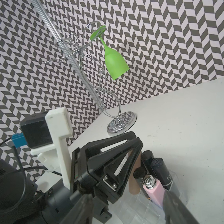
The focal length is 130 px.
The distance separating the pink lipstick located at (x=153, y=193) from the fingertips is 10.1 centimetres.
For the TCP to aim directly at the organizer located at (x=136, y=221), the required in-plane correction is 2.6 centimetres right and 17.2 centimetres down.
